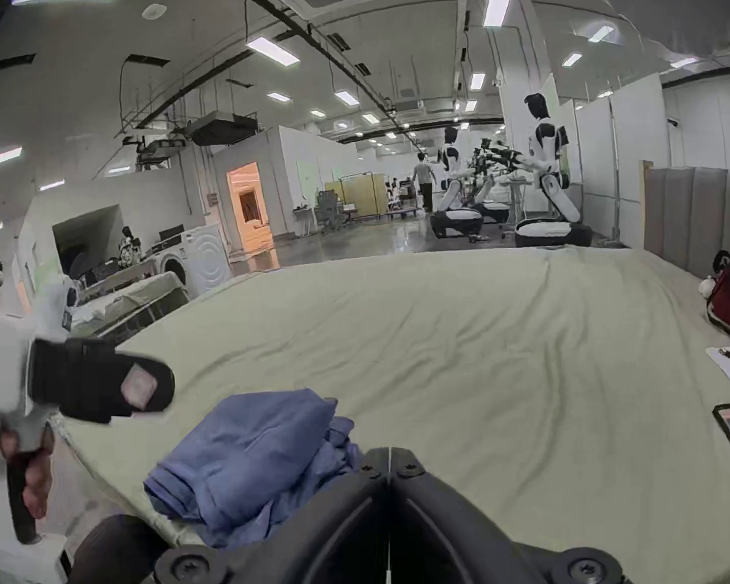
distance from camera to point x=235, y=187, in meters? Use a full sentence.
Along the camera's viewing axis, point x=235, y=187 is 7.452 m out.
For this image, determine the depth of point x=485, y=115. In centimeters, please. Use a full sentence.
The distance between the lens and point x=485, y=115 is 682.7 cm.
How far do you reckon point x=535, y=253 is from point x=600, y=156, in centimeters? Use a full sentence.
The 3D distance between point x=535, y=253 and point x=600, y=156 comes to 310.5 cm.
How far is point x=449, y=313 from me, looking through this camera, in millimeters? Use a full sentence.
The z-distance from the camera to point x=449, y=313 is 570 mm.
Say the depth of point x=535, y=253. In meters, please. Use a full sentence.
In camera coordinates, point x=535, y=253 has a depth of 0.926 m.
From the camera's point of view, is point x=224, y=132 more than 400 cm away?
yes
